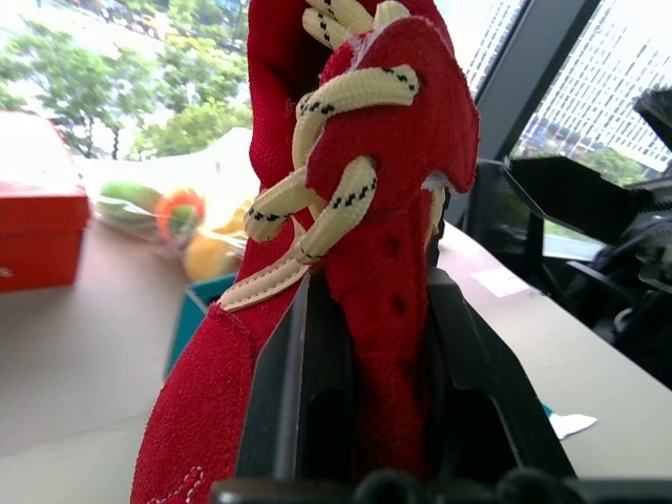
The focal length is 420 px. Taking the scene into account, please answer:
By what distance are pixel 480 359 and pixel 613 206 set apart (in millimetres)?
174

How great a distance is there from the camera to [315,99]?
66 millimetres

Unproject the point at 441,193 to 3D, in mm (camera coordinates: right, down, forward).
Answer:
(21, -12, 84)

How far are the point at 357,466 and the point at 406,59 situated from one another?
0.064 meters

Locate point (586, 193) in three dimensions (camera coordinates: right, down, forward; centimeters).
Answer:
(11.5, -2.7, 19.2)

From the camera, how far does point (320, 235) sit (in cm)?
6.7

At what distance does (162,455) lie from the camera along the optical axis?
0.310 ft

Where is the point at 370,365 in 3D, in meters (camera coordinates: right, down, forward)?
(0.005, 0.017, 0.064)

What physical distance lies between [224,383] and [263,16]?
0.279 ft

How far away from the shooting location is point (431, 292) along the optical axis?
7.4cm

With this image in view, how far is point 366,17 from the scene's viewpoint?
0.083 m

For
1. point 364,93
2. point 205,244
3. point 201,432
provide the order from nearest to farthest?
point 364,93, point 201,432, point 205,244

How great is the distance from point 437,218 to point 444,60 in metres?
0.032

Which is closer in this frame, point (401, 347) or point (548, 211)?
point (401, 347)

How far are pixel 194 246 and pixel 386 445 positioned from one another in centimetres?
31.2

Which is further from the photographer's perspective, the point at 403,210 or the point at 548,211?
the point at 548,211

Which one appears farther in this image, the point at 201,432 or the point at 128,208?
the point at 128,208

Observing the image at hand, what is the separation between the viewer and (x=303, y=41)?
0.096m

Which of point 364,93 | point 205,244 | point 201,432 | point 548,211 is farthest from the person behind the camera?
point 205,244

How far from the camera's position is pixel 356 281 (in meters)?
0.066

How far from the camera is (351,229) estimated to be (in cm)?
6.5

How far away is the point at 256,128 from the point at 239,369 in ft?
0.195

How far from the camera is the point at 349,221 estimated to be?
0.209ft
